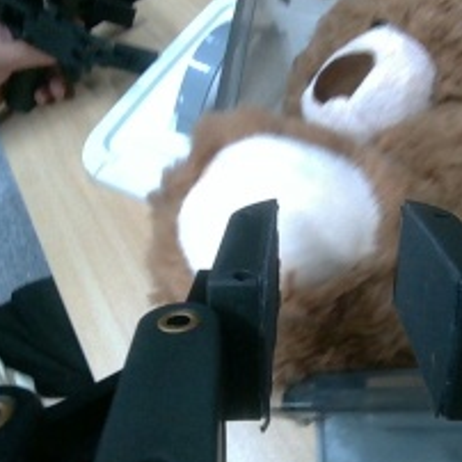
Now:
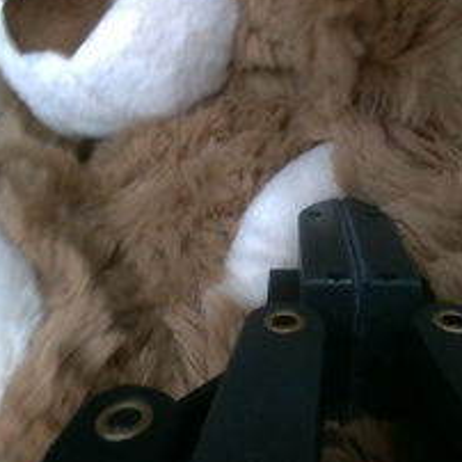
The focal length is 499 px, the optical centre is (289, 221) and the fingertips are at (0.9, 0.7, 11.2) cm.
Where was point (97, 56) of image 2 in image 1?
[365, 91]
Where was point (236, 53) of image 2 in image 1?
[435, 91]
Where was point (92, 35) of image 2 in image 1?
[368, 79]
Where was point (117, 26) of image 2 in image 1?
[376, 75]
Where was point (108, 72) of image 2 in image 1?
[370, 99]
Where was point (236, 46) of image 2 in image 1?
[435, 87]
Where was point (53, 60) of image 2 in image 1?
[341, 100]
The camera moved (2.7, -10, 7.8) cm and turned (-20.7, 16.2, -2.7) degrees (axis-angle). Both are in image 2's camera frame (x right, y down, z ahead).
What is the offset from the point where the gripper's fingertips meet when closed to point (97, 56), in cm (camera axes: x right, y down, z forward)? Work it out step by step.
Match in image 1: (365, 91)
Lens distortion: small
Corrected for the turn = (365, 91) rotated by (20.7, -16.2, 2.7) degrees = (234, -131)
Disparity in y = -131 − 56 = -187 px
Pixels from centre = -131 − 221 = -352 px
Depth = (focal length × move down − pixels from centre × move ahead) / disparity = (499 × (-10) − (-352) × 7.8) / (-187) = (-4990 − (-2745.6)) / (-187) = -2244.4 / (-187) = 12.0 cm
Right of the camera = (x − centre x) × depth / focal length = (97 − 289) × 12.0 / 499 = -4.6 cm
Down from the camera = (y − centre y) × depth / focal length = (56 − 221) × 12.0 / 499 = -4.0 cm
Offset = (right, down, depth) − fingertips = (-4.6, -4.0, 12.0) − (0.9, 0.7, 11.2) = (-5.5, -4.7, 0.8) cm
Between the fingers? no
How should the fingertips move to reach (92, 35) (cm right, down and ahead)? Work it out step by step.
Match in image 1: (368, 79)
Lens distortion: small
Corrected for the turn = (368, 79) rotated by (20.7, -16.2, 2.7) degrees = (239, -147)
Disparity in y = -147 − 35 = -182 px
Pixels from centre = -147 − 221 = -368 px
Depth = (focal length × move down − pixels from centre × move ahead) / disparity = (499 × (-10) − (-368) × 7.8) / (-182) = (-4990 − (-2870.4)) / (-182) = -2119.6 / (-182) = 11.6 cm
Right of the camera = (x − centre x) × depth / focal length = (92 − 289) × 11.6 / 499 = -4.6 cm
Down from the camera = (y − centre y) × depth / focal length = (35 − 221) × 11.6 / 499 = -4.3 cm
Offset = (right, down, depth) − fingertips = (-4.6, -4.3, 11.6) − (0.9, 0.7, 11.2) = (-5.5, -5.0, 0.4) cm
Between the fingers? no
